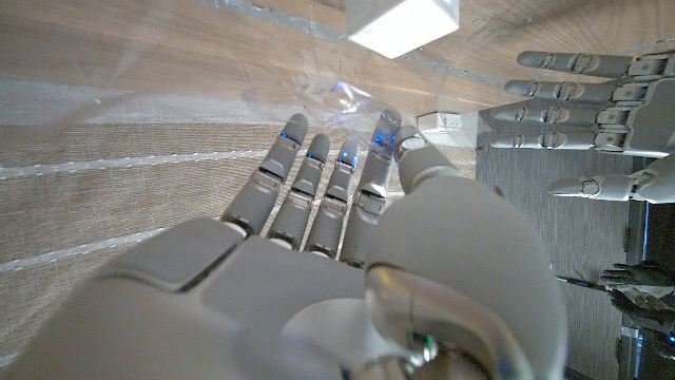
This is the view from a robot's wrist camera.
<question>The spot at pixel column 61, row 291 is how far from the camera?</question>
<answer>30.6 cm.</answer>
<question>Depth of the spot at pixel column 216, row 131 minus depth of the spot at pixel column 446, row 51?</question>
<answer>9.1 cm.</answer>
<question>Could you estimate how far the spot at pixel column 165, row 33 is from the camera?</question>
<answer>22.4 cm.</answer>
